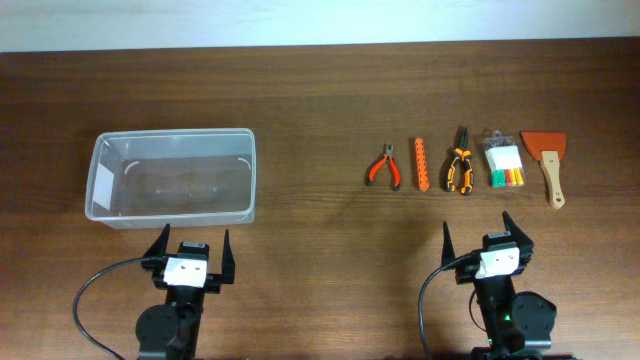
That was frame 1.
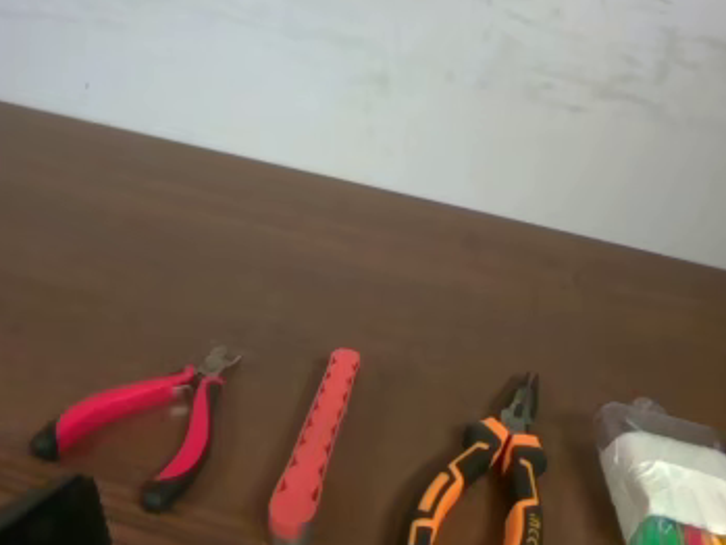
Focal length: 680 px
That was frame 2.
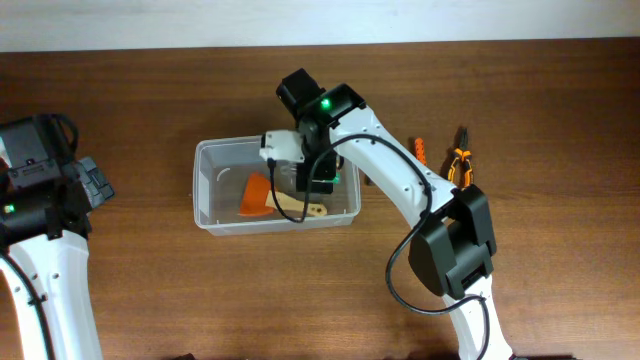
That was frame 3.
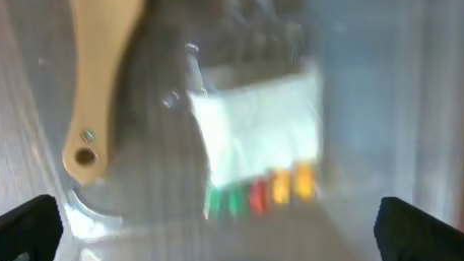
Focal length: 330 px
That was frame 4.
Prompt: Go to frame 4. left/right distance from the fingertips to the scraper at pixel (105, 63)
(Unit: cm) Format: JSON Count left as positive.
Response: {"left_cm": 5.5}

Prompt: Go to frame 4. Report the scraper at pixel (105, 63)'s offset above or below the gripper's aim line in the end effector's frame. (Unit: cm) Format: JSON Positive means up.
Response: {"up_cm": 1.6}

